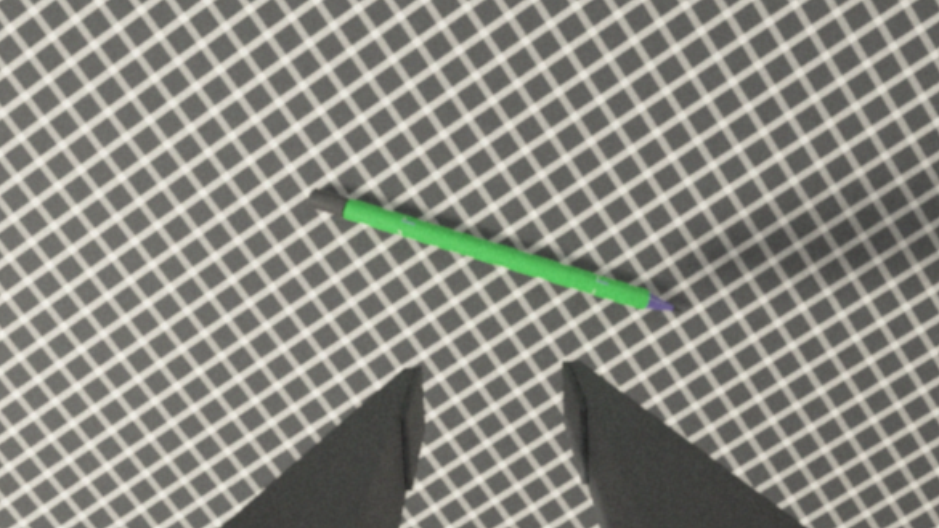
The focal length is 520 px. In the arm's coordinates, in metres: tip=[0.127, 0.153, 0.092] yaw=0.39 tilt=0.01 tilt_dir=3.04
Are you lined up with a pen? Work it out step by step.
Pen: at (485, 251)
Going straight down, the gripper lands at: (491, 317)
Error right in the picture ≈ -0.001 m
Error up in the picture ≈ 0.027 m
Picture right, in the arm's axes = (cos(yaw), sin(yaw)) = (cos(0.39), sin(0.39)) = (0.925, 0.380)
Picture up, in the arm's axes = (-sin(yaw), cos(yaw)) = (-0.380, 0.925)
Move = error right × picture right + error up × picture up = -0.001 × (0.925, 0.380) + 0.027 × (-0.380, 0.925) = (-0.011, 0.025) m
Goal = tip + move = (0.127, 0.153) + (-0.011, 0.025) = (0.116, 0.178) m
Length of the move = √((-0.011)² + 0.025²) = 0.027 m
Lined up (within 0.02 m)? 0.027 ≥ 0.02, so no
